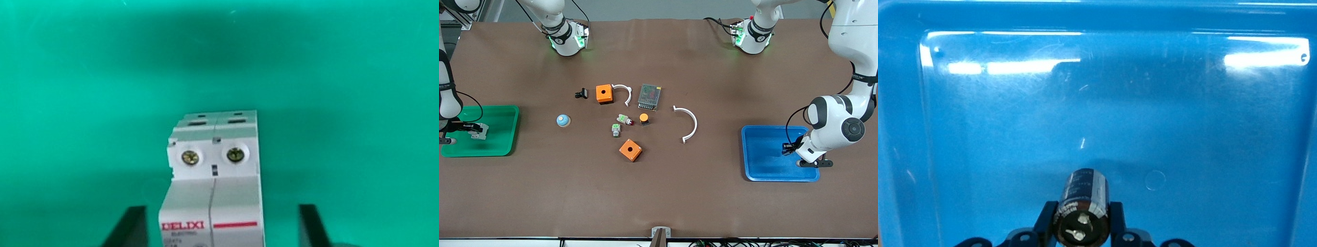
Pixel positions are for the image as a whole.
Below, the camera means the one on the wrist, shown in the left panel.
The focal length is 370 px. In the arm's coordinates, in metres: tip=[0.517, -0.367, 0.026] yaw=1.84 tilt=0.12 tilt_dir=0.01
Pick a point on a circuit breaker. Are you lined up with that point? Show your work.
Circuit breaker: at (213, 213)
Where the gripper would land: (221, 220)
Offset right in the picture ~ 0.001 m
Offset up in the picture ~ 0.024 m
Picture right, in the arm's axes = (cos(yaw), sin(yaw)) = (cos(1.84), sin(1.84)) = (-0.266, 0.964)
Picture up, in the arm's axes = (-sin(yaw), cos(yaw)) = (-0.964, -0.266)
Move = offset right * picture right + offset up * picture up = 0.001 * (-0.266, 0.964) + 0.024 * (-0.964, -0.266) = (-0.023, -0.005) m
Target = tip + move = (0.517, -0.367) + (-0.023, -0.005) = (0.494, -0.372) m
Length of the move = sqrt((-0.023)**2 + (-0.005)**2) = 0.024 m
Lined up (within 0.02 m)? 0.024 >= 0.02, so no
